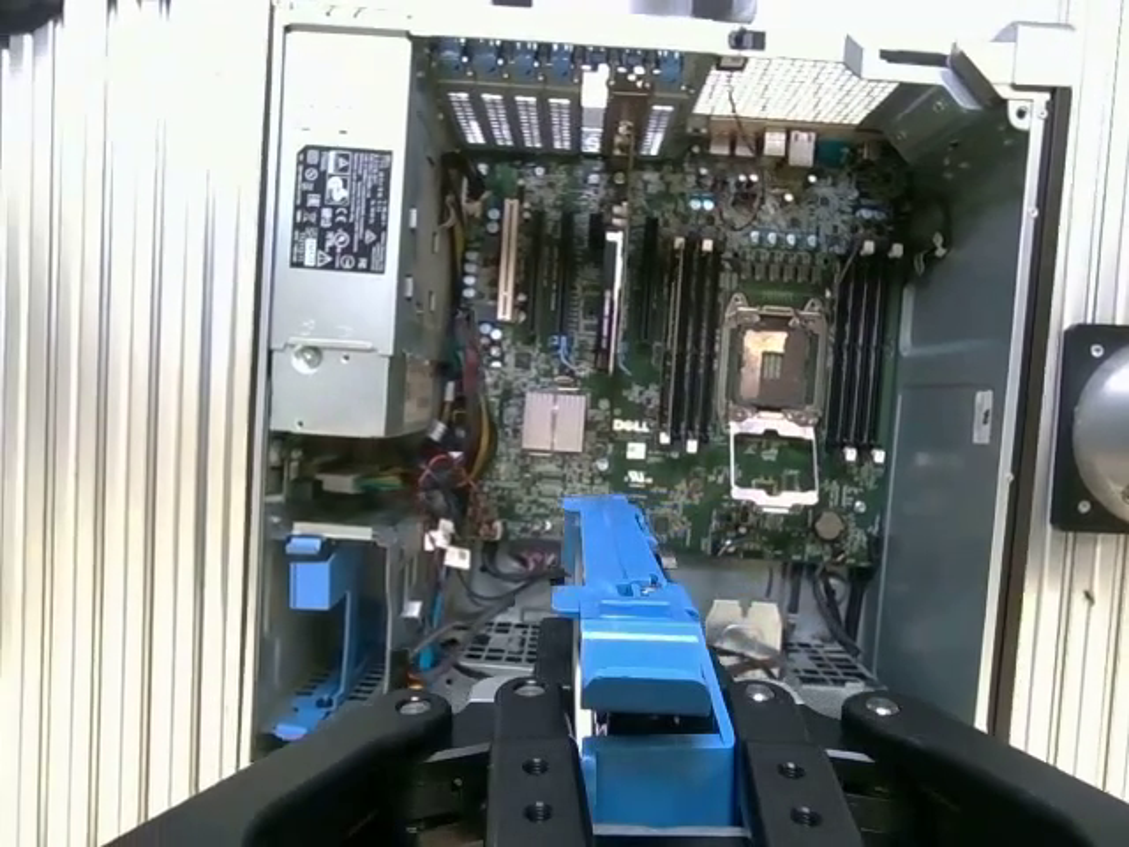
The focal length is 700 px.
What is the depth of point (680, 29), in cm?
35.7
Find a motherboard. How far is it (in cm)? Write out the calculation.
Pixel: (688, 318)
Opposite edges: (661, 544), (689, 152)
Span in pixels = √((689 - 661)² + (544 - 152)²) = 393 px
Physical span ≈ 28.9 cm
Distance = focal length · physical span / span in pixels = 700 · 28.9 / 393 = 51.5 cm
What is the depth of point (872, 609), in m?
0.53
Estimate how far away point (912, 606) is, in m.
0.47
